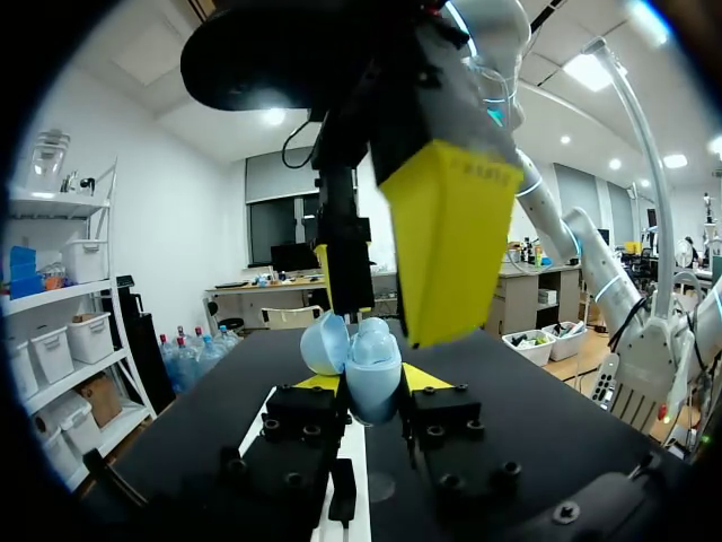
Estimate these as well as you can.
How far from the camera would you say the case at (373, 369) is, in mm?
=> 83 mm.
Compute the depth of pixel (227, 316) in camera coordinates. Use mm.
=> 2701 mm.
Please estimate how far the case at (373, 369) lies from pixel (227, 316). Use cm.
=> 328.6 cm.
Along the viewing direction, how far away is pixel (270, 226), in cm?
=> 300.5 cm.
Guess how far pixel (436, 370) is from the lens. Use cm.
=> 40.7 cm.
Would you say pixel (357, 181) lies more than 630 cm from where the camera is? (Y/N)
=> N.
